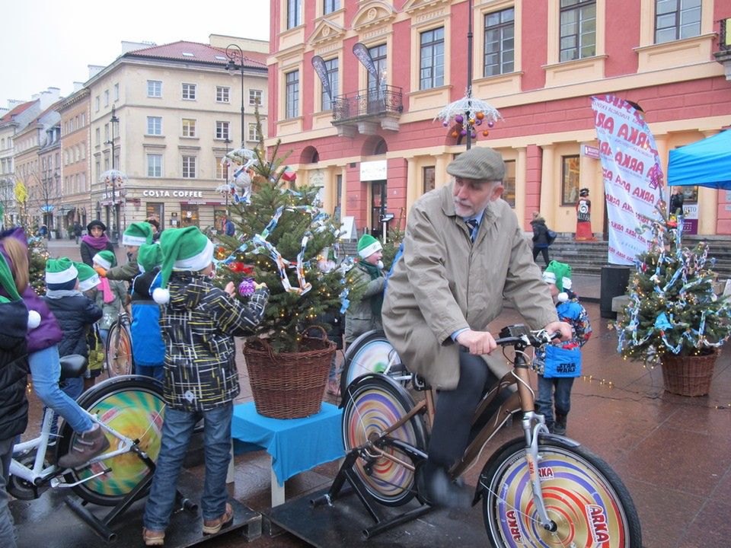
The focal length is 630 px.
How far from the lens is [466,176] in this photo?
111 inches

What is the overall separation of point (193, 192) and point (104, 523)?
2112 inches

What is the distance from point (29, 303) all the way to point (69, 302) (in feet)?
5.55

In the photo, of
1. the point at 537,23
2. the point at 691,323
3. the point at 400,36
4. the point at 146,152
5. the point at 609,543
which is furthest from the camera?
the point at 146,152

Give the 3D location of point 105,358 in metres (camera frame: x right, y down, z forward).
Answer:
(-3.08, 1.01, 7.51)

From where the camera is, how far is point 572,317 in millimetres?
5109

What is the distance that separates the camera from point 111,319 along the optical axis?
7.84 m

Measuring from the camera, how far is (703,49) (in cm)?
1823

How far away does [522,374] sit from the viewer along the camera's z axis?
9.23 feet

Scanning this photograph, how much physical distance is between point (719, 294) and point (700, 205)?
1296cm

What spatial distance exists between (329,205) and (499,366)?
2851cm

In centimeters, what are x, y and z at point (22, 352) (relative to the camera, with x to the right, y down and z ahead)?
(-160, 37, 295)

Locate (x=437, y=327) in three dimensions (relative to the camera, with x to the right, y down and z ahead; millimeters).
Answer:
(310, 231, 2732)

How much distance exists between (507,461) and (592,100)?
7922mm

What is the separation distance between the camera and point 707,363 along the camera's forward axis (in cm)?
614

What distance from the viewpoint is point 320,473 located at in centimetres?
459

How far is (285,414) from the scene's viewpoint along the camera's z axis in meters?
4.08

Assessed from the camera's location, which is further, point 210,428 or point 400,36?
point 400,36

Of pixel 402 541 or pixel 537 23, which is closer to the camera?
pixel 402 541

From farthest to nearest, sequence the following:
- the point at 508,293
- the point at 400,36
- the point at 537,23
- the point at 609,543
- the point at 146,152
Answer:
1. the point at 146,152
2. the point at 400,36
3. the point at 537,23
4. the point at 508,293
5. the point at 609,543

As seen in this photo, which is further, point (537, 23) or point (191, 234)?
point (537, 23)

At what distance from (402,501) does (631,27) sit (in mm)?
20069

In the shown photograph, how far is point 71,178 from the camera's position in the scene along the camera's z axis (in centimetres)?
6925
